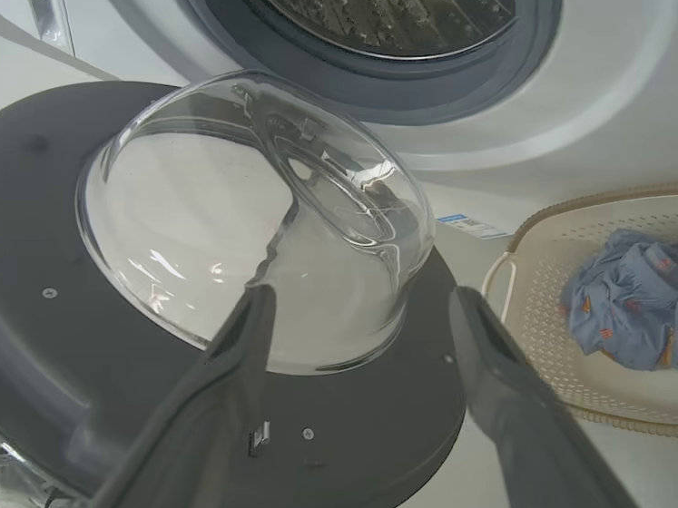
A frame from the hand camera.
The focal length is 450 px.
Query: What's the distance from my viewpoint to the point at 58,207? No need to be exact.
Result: 29 cm
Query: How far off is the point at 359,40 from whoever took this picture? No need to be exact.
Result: 57 cm
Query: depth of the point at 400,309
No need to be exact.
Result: 35 cm
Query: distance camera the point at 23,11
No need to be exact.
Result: 49 cm
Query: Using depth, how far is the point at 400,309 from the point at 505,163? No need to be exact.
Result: 26 cm
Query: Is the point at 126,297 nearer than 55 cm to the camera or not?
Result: yes
